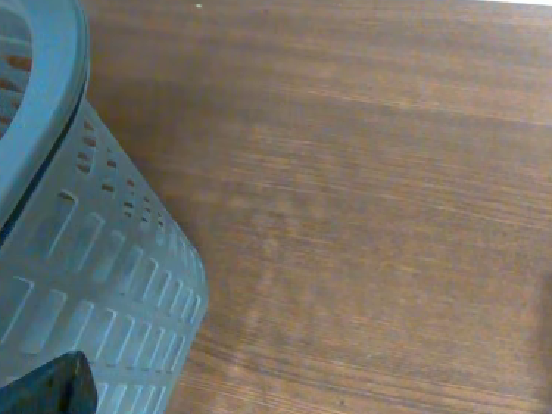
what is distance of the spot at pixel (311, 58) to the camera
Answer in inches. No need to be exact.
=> ~20 inches.
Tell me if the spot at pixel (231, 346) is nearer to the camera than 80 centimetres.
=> Yes.
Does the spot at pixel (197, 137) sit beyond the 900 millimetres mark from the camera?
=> No.
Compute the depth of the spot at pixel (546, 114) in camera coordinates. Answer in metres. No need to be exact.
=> ~0.42 metres.
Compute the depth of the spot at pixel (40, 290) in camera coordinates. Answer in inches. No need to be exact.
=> ~8 inches.
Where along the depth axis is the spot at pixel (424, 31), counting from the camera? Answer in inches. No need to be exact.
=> ~19 inches.
